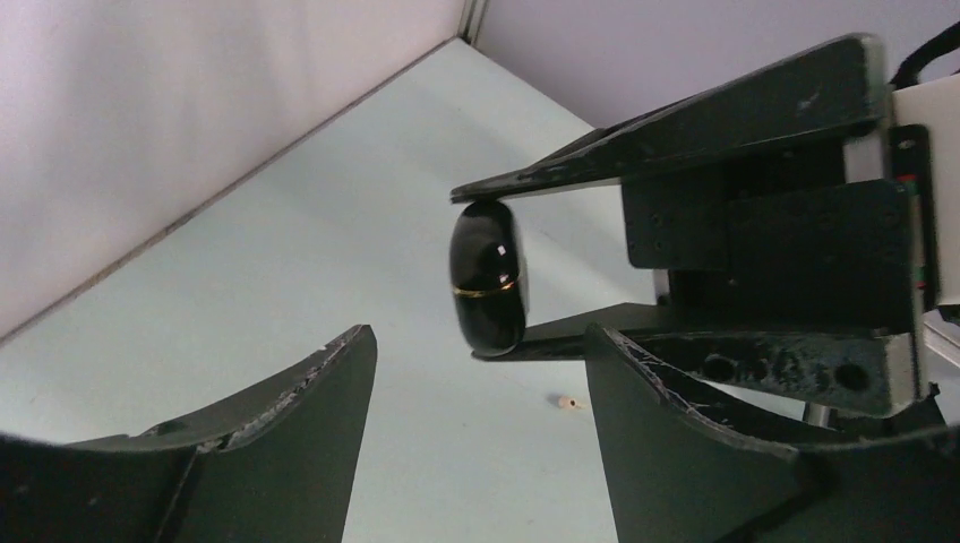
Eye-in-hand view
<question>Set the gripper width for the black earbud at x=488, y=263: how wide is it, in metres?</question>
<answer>Looks like 0.024 metres.</answer>
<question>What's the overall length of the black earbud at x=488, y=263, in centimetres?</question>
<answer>5.2 centimetres end to end.</answer>
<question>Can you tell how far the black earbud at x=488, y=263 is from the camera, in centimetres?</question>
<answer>About 15.5 centimetres.</answer>
